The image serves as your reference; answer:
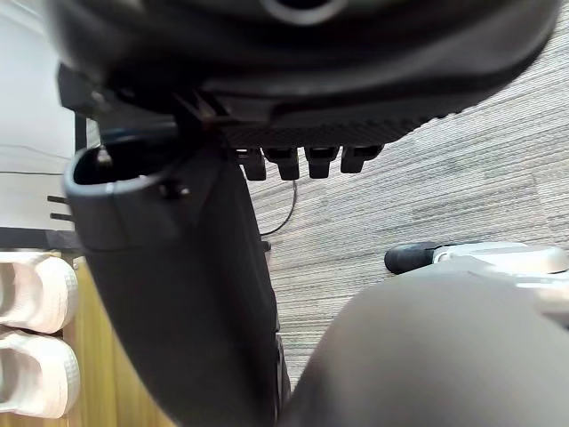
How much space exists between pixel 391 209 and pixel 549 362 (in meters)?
0.52

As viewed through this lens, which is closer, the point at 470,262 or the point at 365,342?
the point at 365,342

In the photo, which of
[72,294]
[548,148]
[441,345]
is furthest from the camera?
[548,148]

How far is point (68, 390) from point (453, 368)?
360mm

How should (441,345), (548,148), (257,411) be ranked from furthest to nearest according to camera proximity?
(548,148)
(441,345)
(257,411)

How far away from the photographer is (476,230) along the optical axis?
50.8 cm

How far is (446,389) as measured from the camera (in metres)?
0.09

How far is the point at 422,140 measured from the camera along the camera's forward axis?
572mm

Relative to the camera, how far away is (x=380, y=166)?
0.61m

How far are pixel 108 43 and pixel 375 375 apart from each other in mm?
111

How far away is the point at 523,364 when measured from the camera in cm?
9.0

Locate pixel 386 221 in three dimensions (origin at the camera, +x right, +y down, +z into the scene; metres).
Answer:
(0.211, 0.013, 0.588)

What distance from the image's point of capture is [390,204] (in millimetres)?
588

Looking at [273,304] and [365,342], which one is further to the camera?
[365,342]

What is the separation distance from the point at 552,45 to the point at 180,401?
0.75 m

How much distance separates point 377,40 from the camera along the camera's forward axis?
41 mm

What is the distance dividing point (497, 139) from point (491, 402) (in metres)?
0.58

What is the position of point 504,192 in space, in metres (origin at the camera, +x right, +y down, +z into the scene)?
(0.394, -0.043, 0.494)

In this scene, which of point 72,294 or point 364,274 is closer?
point 72,294

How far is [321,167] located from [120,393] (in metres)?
0.43

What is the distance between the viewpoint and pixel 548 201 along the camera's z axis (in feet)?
1.52

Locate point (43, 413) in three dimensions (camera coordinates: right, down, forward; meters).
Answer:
(-0.263, 0.210, 0.278)

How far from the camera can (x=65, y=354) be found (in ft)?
0.94
